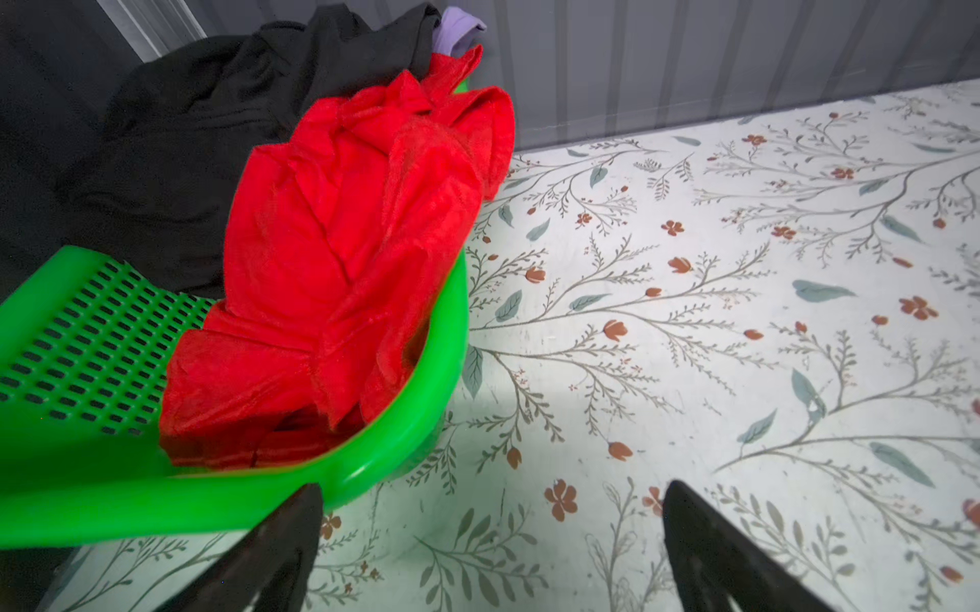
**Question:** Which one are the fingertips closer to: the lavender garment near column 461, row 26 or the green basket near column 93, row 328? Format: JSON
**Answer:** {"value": "green basket"}

